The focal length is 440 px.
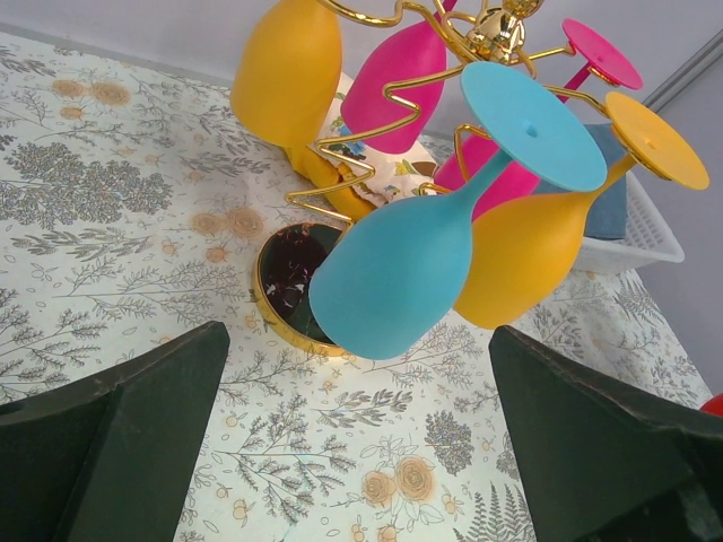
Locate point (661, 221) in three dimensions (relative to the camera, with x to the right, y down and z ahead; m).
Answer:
(0.497, -0.093, 0.726)

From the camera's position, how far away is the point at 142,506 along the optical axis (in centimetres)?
9.5

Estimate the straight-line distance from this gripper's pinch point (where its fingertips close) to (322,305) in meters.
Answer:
0.125

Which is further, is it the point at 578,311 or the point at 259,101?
the point at 578,311

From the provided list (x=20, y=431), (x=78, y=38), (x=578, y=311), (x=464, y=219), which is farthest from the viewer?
(x=578, y=311)

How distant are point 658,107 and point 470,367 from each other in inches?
27.95

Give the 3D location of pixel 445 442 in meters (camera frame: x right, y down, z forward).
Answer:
(0.082, 0.166, 0.441)

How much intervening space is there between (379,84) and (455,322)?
11.41 inches

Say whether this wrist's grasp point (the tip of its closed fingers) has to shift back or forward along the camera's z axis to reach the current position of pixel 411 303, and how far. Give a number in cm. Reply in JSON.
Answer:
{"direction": "forward", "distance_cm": 8.8}

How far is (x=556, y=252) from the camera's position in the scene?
285mm

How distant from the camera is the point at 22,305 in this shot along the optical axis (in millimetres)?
341

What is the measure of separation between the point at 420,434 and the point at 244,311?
0.693 ft

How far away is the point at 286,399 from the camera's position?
39.4 cm

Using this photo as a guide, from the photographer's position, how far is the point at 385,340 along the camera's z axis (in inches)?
10.29

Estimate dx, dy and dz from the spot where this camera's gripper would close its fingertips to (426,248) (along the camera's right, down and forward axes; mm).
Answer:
(36, -33, 76)

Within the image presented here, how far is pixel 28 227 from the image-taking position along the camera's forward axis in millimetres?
376

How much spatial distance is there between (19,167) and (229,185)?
19.3cm

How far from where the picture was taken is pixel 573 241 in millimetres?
287

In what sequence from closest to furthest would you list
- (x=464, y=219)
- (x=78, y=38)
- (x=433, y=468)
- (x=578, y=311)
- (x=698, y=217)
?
(x=464, y=219), (x=433, y=468), (x=78, y=38), (x=578, y=311), (x=698, y=217)

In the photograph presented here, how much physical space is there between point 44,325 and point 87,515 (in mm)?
332

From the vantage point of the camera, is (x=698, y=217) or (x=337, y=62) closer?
(x=337, y=62)

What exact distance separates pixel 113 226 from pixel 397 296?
31.4cm

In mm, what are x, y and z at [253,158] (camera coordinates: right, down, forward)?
(-136, -147, 541)

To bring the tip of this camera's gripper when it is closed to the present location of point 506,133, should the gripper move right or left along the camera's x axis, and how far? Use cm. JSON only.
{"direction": "right", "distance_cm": 5.8}

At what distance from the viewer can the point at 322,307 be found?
0.273 meters

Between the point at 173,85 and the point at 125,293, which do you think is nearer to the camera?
the point at 125,293

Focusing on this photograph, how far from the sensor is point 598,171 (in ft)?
0.590
